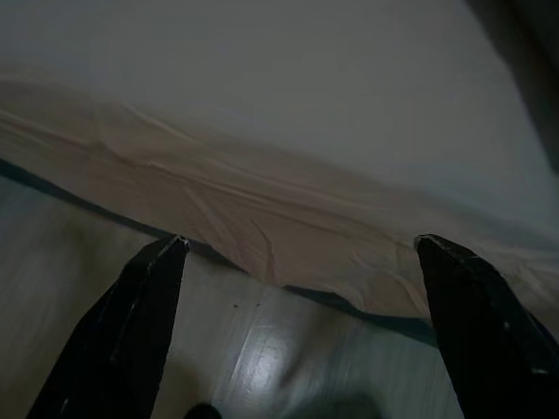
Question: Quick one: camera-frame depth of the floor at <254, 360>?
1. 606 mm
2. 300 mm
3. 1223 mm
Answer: 1. 606 mm

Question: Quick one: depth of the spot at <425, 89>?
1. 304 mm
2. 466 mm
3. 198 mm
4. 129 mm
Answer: 1. 304 mm

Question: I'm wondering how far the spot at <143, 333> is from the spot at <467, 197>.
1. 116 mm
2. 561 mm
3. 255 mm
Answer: 3. 255 mm

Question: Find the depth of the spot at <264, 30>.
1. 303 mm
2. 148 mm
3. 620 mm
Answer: 1. 303 mm

